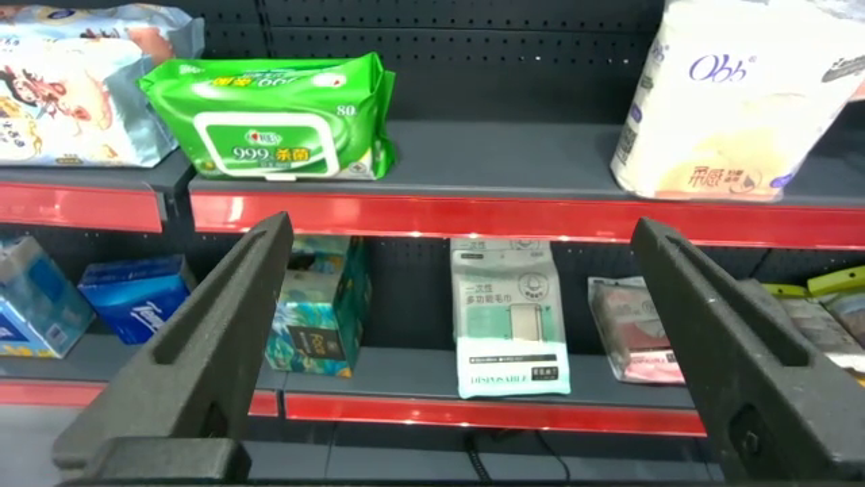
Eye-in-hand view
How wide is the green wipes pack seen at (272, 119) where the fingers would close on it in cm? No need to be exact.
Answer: 10cm
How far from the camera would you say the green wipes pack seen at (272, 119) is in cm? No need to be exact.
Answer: 36cm
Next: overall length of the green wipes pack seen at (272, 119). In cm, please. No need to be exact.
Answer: 18cm
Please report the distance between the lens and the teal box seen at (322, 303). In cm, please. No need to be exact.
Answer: 58cm
